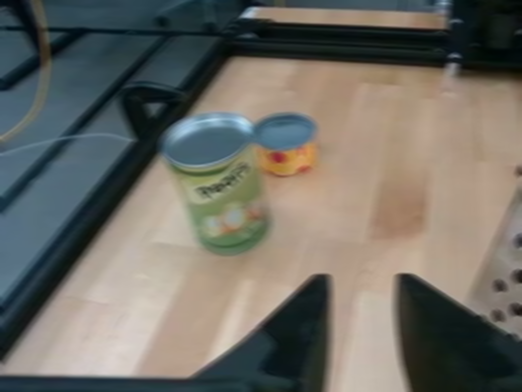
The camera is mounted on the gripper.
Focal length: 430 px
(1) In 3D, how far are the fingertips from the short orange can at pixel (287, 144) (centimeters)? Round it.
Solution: 31
